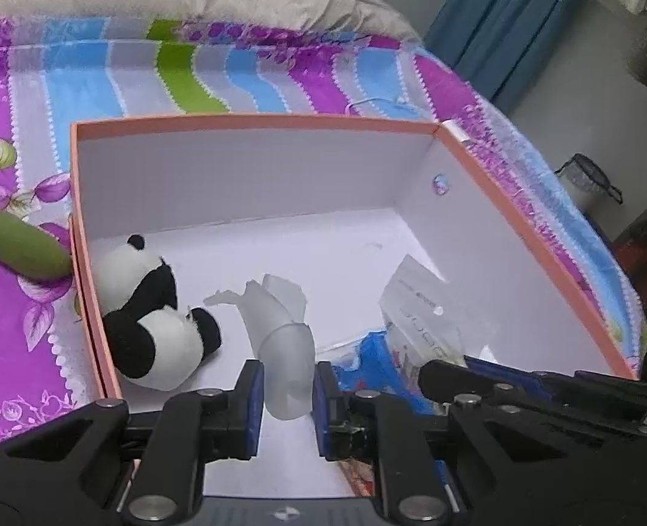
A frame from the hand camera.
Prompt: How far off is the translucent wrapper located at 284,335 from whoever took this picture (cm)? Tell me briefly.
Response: The camera is 16.0 cm from the translucent wrapper located at 284,335.

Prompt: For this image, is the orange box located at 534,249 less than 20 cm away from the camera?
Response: no

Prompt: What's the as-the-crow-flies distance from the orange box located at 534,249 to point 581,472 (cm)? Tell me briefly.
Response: Somewhere around 33.4 cm.

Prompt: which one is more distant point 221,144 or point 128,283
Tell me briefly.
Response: The farther one is point 221,144.

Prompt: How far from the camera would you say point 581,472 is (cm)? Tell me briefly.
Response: Depth: 6.4 cm.

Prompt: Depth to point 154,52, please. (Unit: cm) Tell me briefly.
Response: That's 48.8 cm.

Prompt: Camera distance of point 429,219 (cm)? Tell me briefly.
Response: It's 46.7 cm away.

